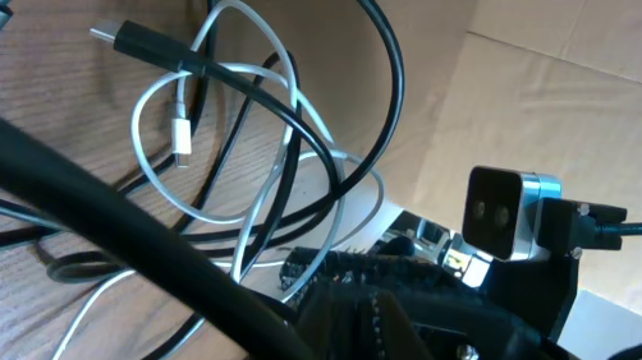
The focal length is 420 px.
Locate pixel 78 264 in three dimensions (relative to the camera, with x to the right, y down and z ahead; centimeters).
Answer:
(-11.2, 3.9, 20.3)

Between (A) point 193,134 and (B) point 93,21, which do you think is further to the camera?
(A) point 193,134

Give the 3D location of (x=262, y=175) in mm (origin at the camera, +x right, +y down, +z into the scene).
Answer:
(-43, -4, 318)

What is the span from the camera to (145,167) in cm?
19.2

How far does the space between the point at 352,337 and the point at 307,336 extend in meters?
0.01

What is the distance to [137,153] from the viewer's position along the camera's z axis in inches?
7.43

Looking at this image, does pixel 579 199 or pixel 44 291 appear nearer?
pixel 44 291

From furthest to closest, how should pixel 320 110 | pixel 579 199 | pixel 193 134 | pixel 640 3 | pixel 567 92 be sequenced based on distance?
pixel 579 199
pixel 567 92
pixel 640 3
pixel 320 110
pixel 193 134

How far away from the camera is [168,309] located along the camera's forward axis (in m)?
0.28

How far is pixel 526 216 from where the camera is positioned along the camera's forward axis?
0.581 ft

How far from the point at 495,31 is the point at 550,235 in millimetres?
658

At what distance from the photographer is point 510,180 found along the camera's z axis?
18.3cm

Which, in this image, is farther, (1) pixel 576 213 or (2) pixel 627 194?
(2) pixel 627 194

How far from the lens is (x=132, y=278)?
24.0 centimetres

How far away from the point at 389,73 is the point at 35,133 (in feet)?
1.24

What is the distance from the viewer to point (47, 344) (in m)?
0.21

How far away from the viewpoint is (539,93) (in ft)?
2.37

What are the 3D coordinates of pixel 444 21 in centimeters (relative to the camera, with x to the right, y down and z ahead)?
(17.8, -23.0, 57.9)

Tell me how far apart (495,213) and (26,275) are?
0.20m

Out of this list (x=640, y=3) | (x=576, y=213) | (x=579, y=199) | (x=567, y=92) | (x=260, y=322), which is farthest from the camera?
(x=579, y=199)

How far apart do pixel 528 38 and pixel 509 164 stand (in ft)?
0.78

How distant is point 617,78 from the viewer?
648 millimetres

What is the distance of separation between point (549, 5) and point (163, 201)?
706 mm
